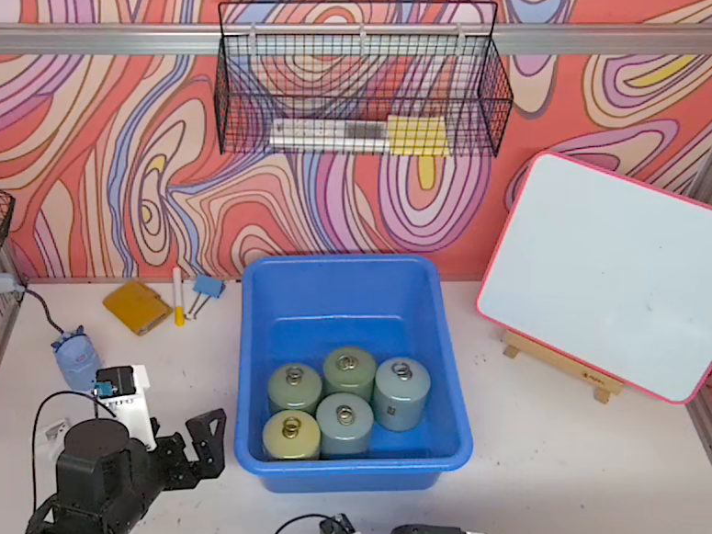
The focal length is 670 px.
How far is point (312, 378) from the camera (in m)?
0.985
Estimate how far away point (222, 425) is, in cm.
76.5
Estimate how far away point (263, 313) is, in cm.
113.7
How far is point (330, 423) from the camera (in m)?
0.930
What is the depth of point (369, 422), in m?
0.933
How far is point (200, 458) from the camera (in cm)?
71.3
